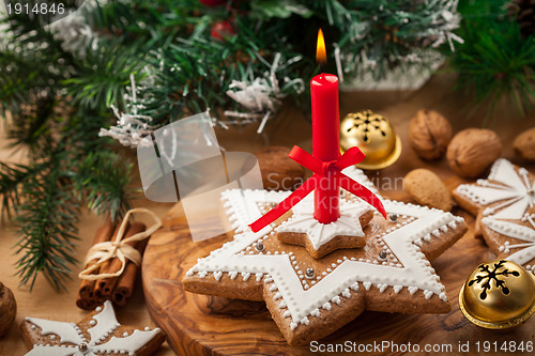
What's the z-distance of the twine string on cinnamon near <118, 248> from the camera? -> 62.4 cm
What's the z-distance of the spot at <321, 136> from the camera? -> 53.5 cm
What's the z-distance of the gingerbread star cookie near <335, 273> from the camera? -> 54.6 cm
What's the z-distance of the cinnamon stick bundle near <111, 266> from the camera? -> 61.3 cm
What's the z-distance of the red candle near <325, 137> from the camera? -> 53.5 cm
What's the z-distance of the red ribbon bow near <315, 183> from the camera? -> 55.6 cm
